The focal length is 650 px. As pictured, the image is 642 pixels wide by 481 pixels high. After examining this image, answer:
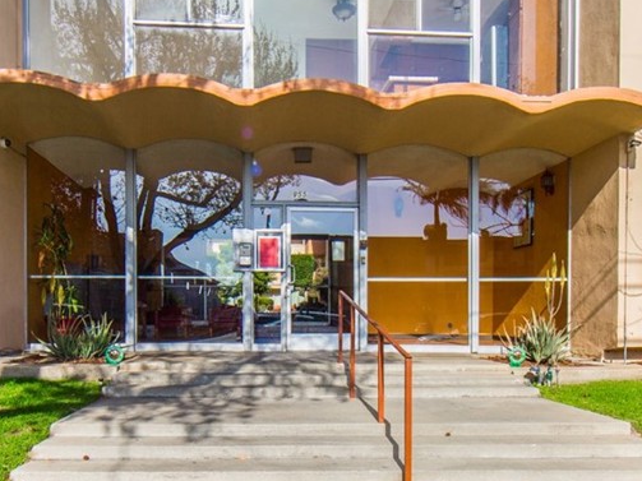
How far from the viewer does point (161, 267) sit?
9.56m

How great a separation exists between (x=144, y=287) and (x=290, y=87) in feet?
12.8

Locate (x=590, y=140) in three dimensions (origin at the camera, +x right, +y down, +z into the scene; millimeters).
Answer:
(3788, -1397, 8742)

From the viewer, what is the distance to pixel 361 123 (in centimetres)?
823

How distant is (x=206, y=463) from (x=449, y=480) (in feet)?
6.17

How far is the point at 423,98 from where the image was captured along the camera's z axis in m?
7.41

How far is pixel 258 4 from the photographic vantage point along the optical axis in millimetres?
9315

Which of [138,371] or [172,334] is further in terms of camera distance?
[172,334]

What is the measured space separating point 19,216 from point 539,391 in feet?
24.1

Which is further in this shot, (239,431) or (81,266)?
(81,266)

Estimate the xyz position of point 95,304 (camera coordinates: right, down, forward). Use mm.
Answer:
(-3142, 875, 9519)

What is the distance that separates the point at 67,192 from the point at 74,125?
52.8 inches

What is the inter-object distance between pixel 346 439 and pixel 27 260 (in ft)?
20.0

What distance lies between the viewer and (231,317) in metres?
9.49

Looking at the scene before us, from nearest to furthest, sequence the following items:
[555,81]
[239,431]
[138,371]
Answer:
[239,431] → [138,371] → [555,81]

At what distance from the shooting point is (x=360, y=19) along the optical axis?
9205mm

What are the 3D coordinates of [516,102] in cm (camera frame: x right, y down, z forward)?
(234, -165, 747)

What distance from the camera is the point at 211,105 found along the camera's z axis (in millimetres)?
7880

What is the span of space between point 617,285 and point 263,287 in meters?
4.89

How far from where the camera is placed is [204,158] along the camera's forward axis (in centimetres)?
962

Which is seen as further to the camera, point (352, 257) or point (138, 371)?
point (352, 257)

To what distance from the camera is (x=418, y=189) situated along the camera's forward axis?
9.74m

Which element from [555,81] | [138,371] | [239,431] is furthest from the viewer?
[555,81]
